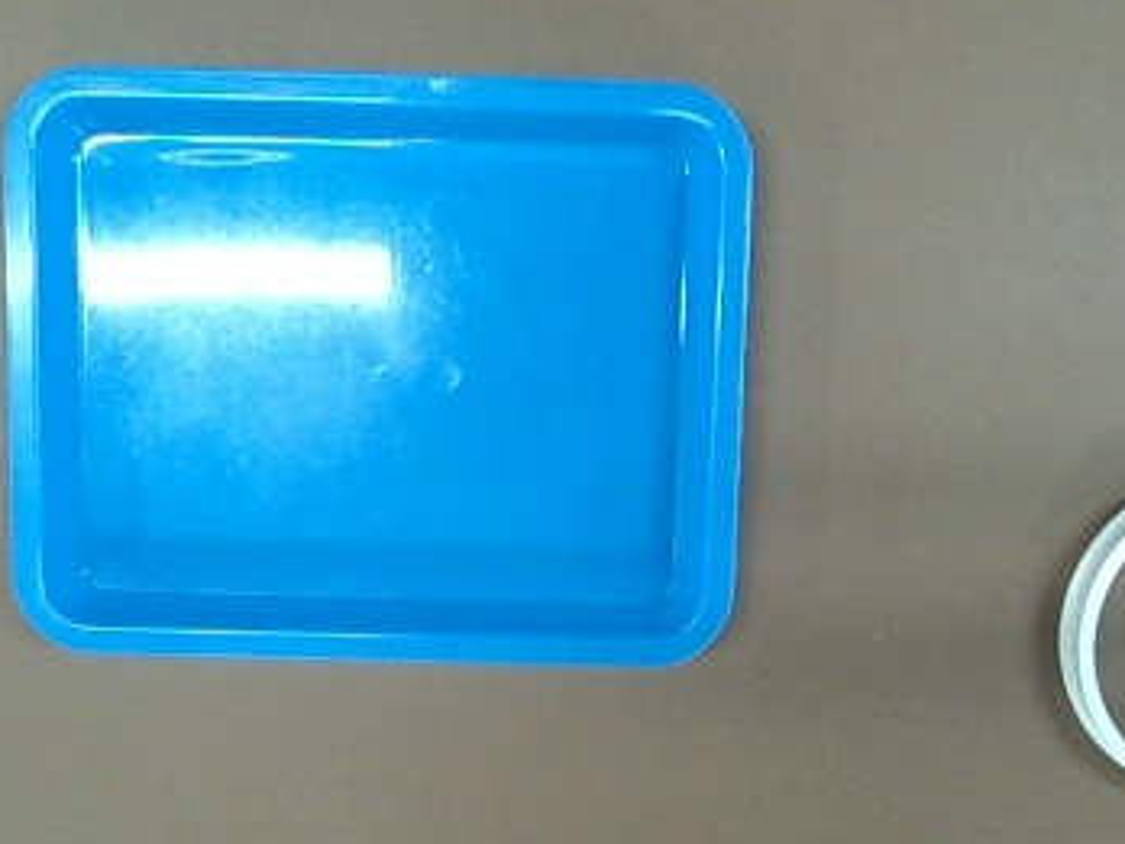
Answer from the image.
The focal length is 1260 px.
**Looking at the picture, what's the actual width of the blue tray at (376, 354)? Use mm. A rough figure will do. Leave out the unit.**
334

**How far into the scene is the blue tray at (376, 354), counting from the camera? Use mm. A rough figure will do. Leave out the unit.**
595

